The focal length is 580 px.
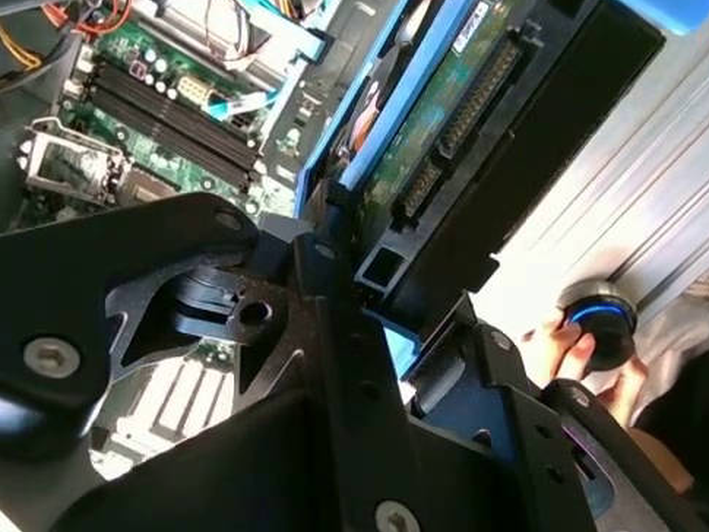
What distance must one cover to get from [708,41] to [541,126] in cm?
38.4

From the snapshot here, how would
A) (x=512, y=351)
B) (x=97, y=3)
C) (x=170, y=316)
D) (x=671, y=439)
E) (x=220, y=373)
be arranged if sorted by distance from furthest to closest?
(x=671, y=439), (x=220, y=373), (x=97, y=3), (x=512, y=351), (x=170, y=316)

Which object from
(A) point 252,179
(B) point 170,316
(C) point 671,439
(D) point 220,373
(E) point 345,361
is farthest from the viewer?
(C) point 671,439

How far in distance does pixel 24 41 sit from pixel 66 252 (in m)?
0.429

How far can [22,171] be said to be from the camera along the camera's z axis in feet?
1.489

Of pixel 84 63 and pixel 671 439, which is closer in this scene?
pixel 84 63

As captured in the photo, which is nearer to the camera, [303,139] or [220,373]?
[303,139]

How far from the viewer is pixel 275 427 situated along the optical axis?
0.078 meters

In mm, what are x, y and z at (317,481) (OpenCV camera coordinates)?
(-5, 27, 71)

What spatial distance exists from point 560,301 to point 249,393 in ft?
1.467

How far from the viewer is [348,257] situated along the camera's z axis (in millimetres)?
125

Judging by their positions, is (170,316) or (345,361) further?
(170,316)

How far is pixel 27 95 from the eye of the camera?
1.432 ft

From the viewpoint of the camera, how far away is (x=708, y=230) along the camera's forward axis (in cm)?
47.0

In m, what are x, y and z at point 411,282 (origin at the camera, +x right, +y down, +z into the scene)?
(0.012, 0.004, 0.126)

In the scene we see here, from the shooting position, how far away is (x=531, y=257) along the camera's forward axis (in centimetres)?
49.7

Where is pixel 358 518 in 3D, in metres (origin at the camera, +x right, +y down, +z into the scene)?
(0.000, 0.028, 0.063)

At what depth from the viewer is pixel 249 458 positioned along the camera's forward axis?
0.234 feet

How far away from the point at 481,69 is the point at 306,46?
14.4cm

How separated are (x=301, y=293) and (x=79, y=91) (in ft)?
1.264

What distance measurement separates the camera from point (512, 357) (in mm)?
125

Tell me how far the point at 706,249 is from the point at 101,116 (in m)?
0.493

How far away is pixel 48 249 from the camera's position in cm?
8.2
